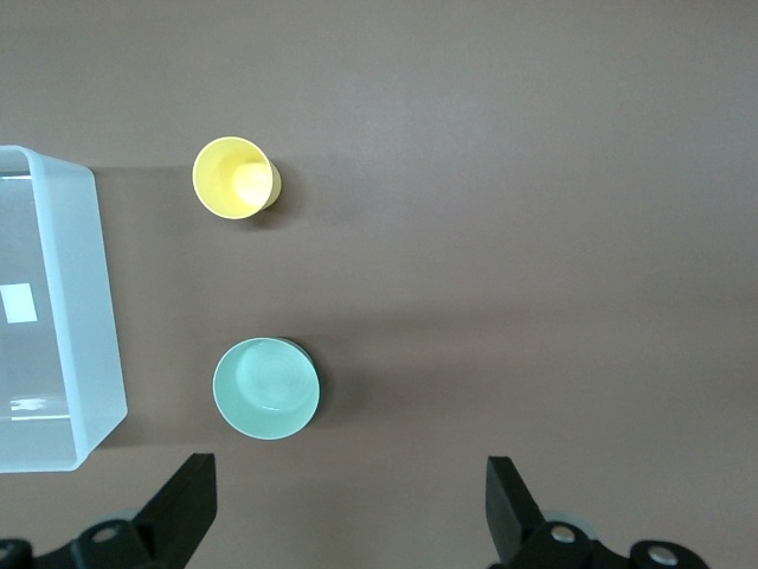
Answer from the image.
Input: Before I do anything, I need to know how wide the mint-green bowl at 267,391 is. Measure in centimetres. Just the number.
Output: 12.3
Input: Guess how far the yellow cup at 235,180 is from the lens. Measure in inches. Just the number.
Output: 20.3
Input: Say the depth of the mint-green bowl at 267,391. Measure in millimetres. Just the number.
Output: 568
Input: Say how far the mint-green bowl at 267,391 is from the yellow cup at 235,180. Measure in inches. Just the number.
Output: 10.1
